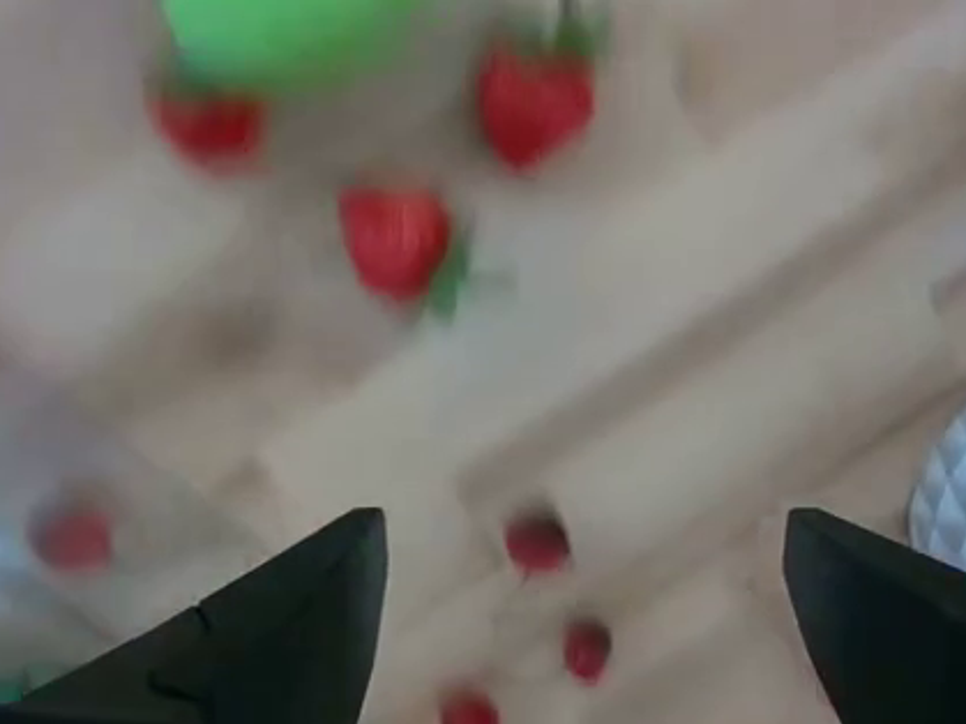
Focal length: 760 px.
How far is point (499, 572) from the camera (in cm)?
28.2
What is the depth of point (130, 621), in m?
0.25
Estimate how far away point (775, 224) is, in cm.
25.0
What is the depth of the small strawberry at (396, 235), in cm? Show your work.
Actual size ≈ 3.0 cm
Edges: (396, 190), (396, 300)
Apparent size = 300 - 190 = 110 px
Distance from the camera = focal length * actual size / apparent size = 760 * 3.0 / 110 = 20.7 cm
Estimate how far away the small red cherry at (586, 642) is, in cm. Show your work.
Actual size ≈ 2.5 cm
Edges: (586, 619), (586, 683)
Apparent size = 683 - 619 = 64 px
Distance from the camera = focal length * actual size / apparent size = 760 * 2.5 / 64 = 29.7 cm
